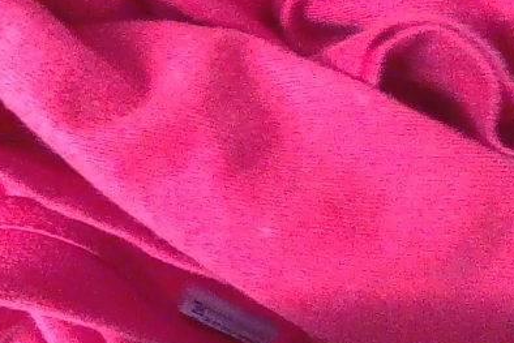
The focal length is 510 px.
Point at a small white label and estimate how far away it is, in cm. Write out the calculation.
Pixel: (201, 307)
Edge pixels: (184, 298), (275, 341)
Span in pixels = √((275 - 184)² + (341 - 298)²) = 101 px
Physical span ≈ 1.9 cm
Distance from the camera = focal length × physical span / span in pixels = 510 × 1.9 / 101 = 9.6 cm
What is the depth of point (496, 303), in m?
0.081
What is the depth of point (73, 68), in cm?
7.5
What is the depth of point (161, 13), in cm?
8.9
